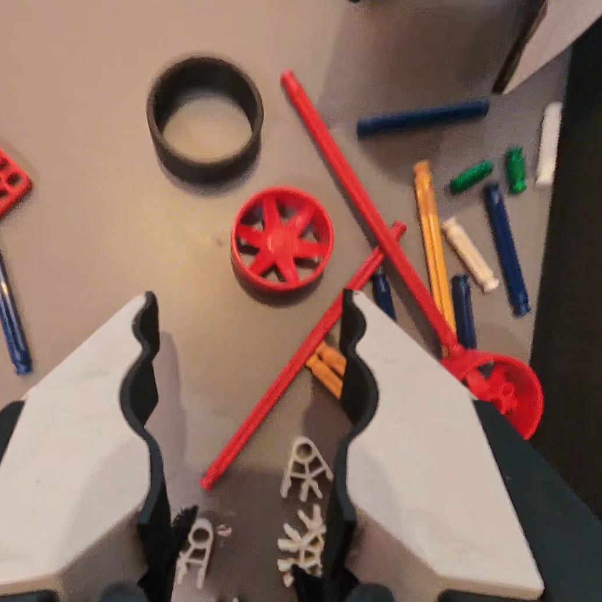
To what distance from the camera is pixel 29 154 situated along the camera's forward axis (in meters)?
0.179

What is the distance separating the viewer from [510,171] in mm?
212

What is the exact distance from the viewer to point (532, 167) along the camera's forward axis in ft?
0.714

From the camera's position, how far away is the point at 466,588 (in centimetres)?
6.0

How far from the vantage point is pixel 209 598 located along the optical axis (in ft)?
0.553

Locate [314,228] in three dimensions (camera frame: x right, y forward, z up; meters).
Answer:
(0.004, 0.193, 0.028)

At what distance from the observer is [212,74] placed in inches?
7.38

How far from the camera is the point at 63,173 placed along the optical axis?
0.594 ft

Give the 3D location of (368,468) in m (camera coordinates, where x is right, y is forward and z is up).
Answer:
(0.011, 0.076, -0.028)

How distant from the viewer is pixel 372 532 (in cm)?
6.6

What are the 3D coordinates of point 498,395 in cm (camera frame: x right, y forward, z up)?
(7.0, 17.8, -3.5)

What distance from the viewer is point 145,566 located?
69mm
